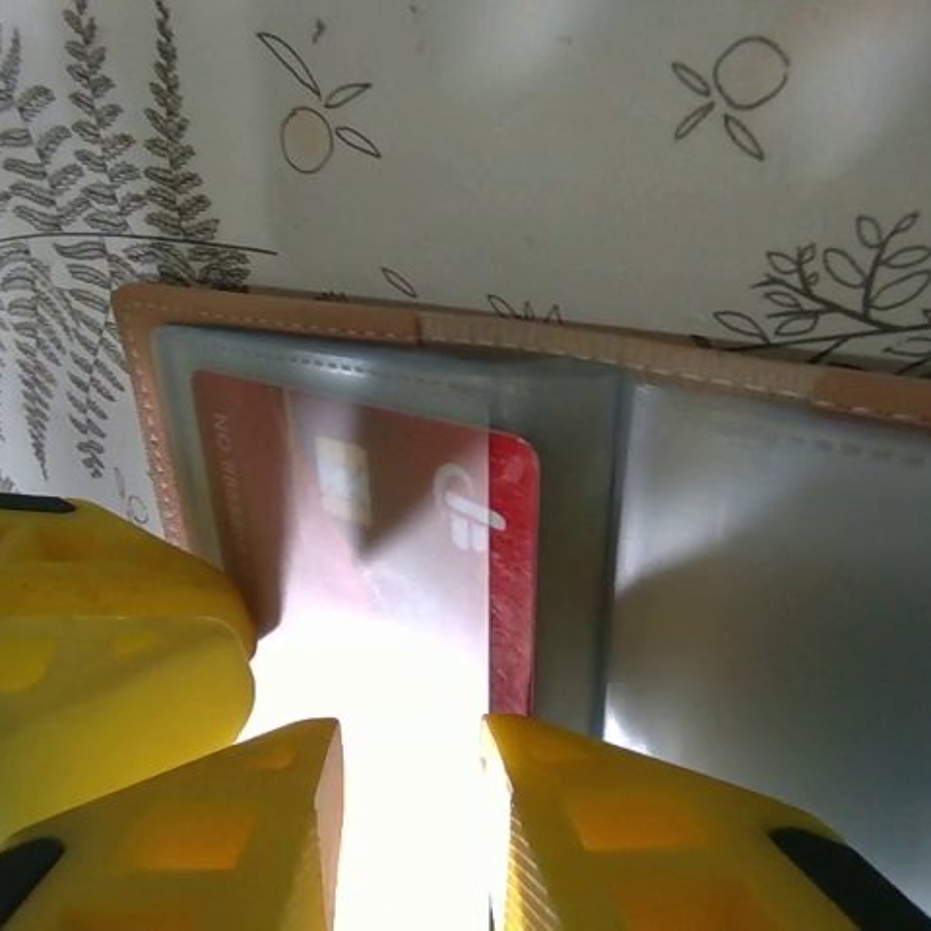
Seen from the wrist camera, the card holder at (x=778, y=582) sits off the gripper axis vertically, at 2.9 centimeters up.
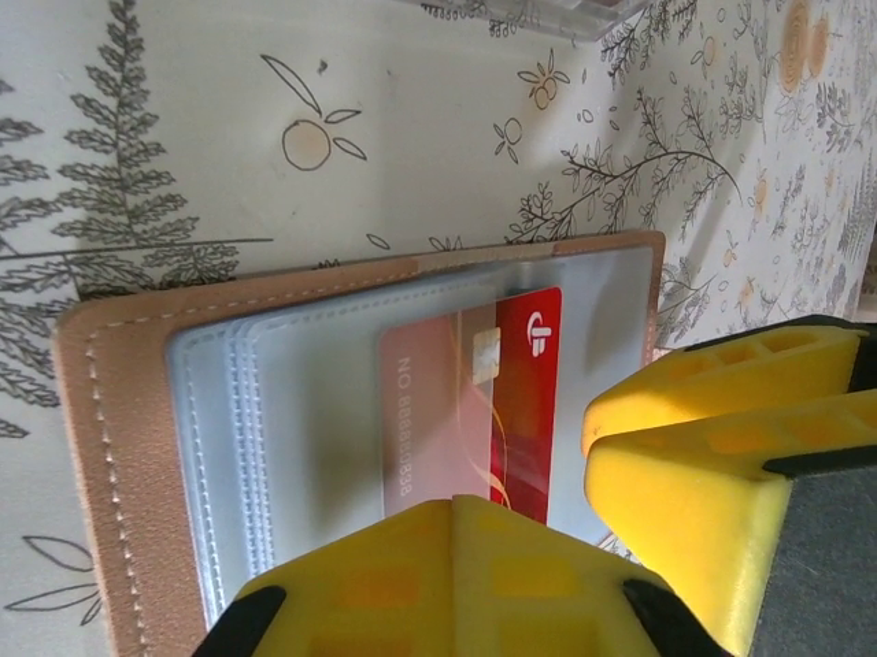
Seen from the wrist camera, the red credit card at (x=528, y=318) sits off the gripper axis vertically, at 2.0 centimeters up.
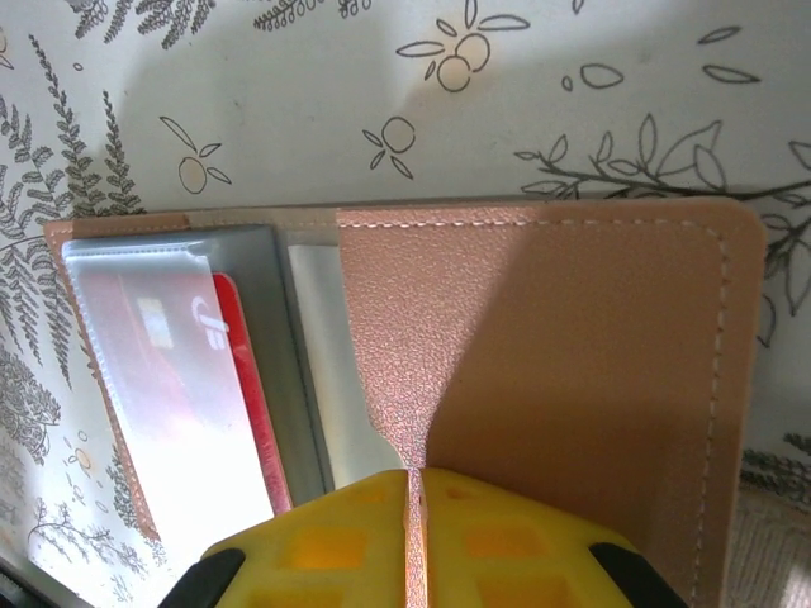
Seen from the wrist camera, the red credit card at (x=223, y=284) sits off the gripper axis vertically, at 3.7 centimeters up.
